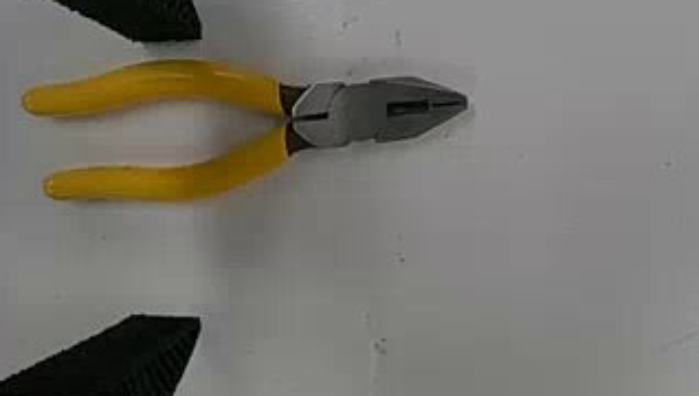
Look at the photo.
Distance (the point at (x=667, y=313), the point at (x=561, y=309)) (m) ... 0.039
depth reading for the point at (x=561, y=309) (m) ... 0.179
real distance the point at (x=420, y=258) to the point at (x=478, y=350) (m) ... 0.045
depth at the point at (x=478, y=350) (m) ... 0.188
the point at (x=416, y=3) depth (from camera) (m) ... 0.159
